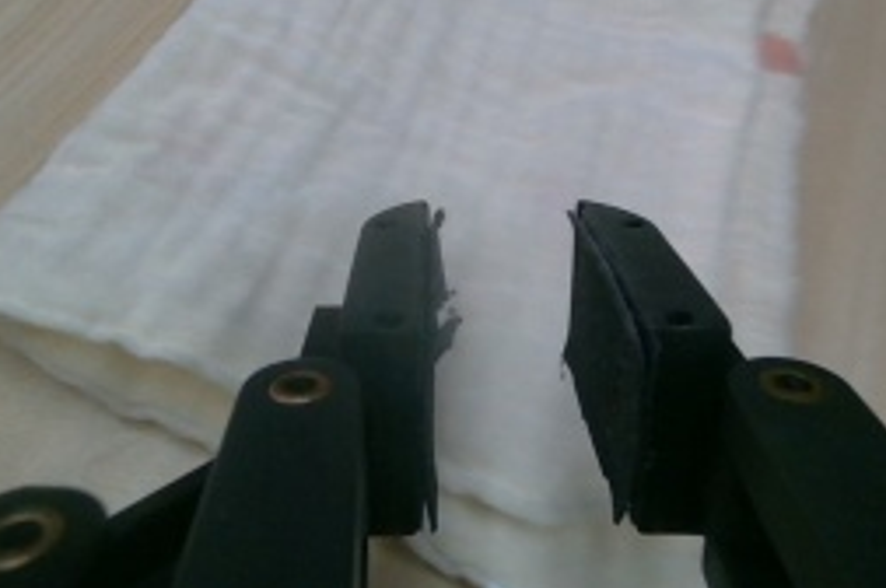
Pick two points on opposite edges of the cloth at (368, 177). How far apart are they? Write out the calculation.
Real span ≈ 15.8 cm
Edges: (66, 141), (793, 228)
Span in the image = √((793 - 66)² + (228 - 141)²) = 732 px
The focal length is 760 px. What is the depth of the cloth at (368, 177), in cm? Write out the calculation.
Distance from the camera = focal length · real span / span in the image = 760 · 15.8 / 732 = 16.4 cm
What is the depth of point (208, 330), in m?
0.135
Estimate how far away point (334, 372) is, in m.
0.072
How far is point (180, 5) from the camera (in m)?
0.175
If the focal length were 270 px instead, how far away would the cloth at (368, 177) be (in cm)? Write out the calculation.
Distance from the camera = focal length · real span / span in the image = 270 · 15.8 / 732 = 5.8 cm
